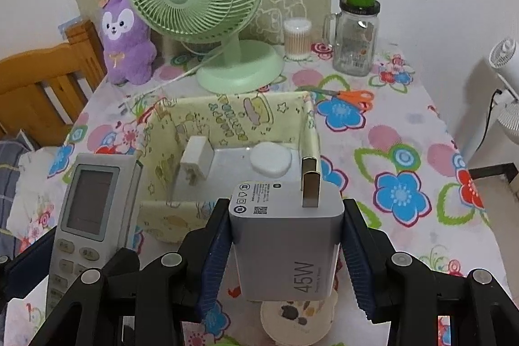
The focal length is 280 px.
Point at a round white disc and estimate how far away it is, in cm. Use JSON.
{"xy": [270, 158], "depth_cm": 35.1}
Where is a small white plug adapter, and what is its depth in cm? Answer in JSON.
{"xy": [194, 163], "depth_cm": 32.6}
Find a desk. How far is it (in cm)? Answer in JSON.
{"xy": [415, 143], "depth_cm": 39.1}
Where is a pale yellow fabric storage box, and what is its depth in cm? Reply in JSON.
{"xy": [239, 114], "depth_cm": 34.3}
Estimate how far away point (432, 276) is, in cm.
6.4
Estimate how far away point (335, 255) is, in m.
0.110
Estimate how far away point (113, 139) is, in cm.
42.4
